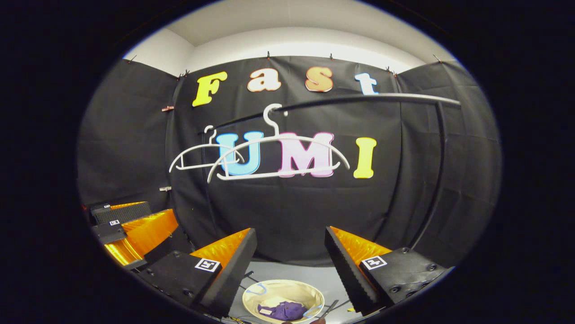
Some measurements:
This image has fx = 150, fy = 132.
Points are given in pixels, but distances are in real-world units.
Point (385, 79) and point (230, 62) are 51.5 in apart.
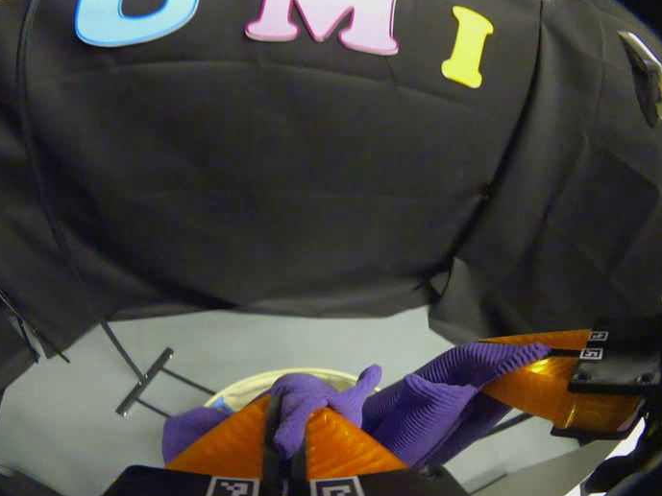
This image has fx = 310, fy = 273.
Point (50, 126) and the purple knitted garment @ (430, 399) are 31.8 in apart.
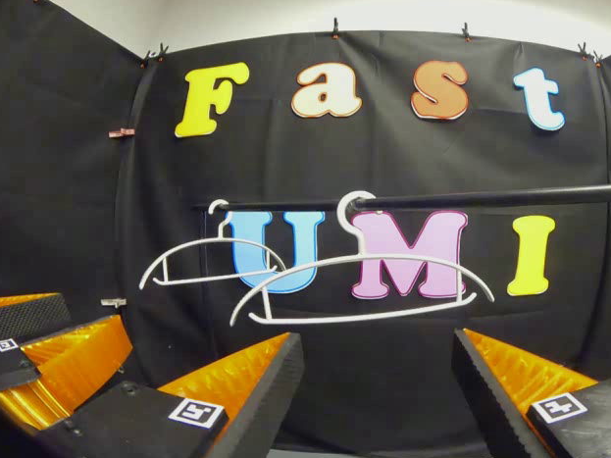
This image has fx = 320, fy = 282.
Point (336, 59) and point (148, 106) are 29.4 in apart.
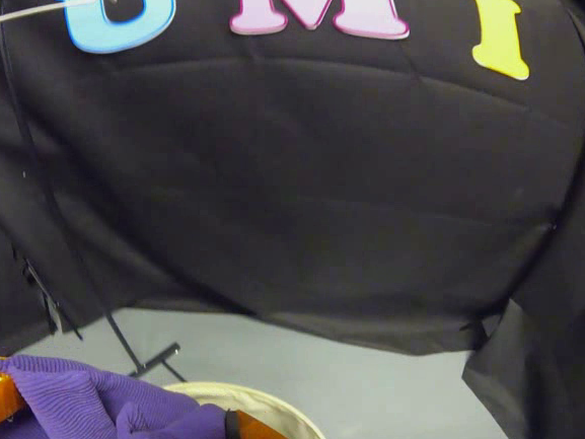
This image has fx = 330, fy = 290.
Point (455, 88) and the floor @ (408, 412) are 39.7 in apart.
